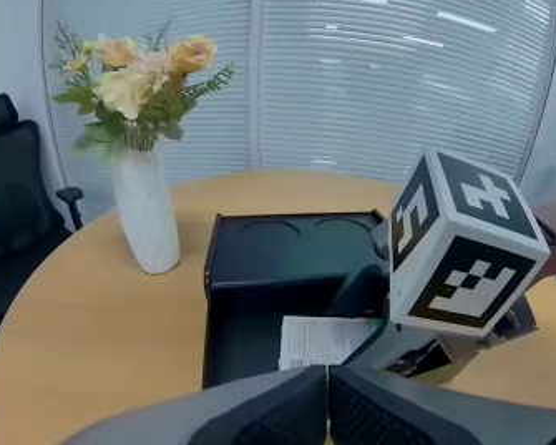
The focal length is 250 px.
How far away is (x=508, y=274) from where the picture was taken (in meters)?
0.084

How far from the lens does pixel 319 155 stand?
938 millimetres

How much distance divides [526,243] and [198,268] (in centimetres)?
38.6

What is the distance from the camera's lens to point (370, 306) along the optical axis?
0.241 m

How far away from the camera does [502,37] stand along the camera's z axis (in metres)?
0.568

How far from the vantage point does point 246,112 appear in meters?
0.917

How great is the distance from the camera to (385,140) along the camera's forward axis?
2.813ft

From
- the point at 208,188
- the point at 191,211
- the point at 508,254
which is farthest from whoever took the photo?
the point at 208,188

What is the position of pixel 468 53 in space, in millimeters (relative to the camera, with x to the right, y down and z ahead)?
(636, -620, 638)

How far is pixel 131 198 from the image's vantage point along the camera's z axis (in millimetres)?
298

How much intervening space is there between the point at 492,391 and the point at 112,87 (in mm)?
505

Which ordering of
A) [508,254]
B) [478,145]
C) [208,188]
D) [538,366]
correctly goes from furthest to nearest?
1. [478,145]
2. [208,188]
3. [538,366]
4. [508,254]

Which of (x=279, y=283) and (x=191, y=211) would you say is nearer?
(x=279, y=283)

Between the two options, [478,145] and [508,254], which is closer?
[508,254]

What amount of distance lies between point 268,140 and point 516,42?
1.028 meters

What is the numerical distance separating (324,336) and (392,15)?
0.974 m

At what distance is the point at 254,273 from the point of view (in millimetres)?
257

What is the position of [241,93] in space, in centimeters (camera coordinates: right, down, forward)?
(-14.4, -47.4, 89.0)

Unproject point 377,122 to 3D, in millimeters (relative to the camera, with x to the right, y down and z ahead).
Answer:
(351, -374, 836)

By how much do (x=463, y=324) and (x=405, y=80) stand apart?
91.5 cm

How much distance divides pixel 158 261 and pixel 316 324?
0.802 ft

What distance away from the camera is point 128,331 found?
0.271 meters

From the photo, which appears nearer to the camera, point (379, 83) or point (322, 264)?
point (322, 264)
